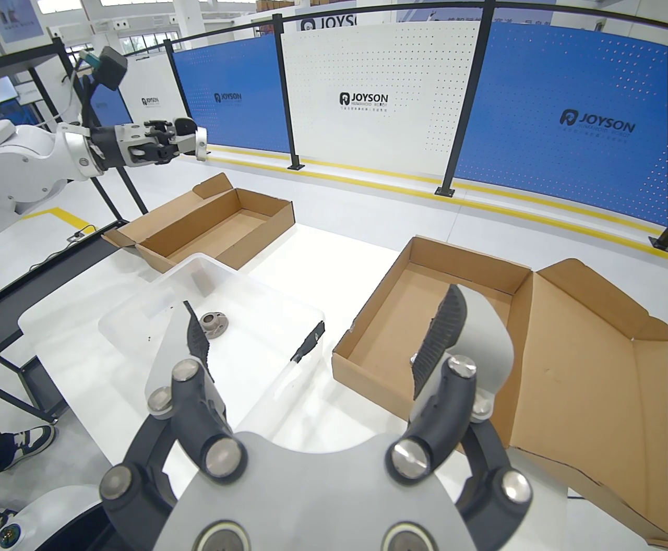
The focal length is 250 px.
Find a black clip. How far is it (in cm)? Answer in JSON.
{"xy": [308, 341], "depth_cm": 31.5}
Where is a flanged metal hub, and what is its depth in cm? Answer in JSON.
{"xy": [214, 324], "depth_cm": 44.0}
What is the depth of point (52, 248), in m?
1.795
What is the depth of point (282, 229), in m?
0.652
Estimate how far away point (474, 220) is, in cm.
164.2
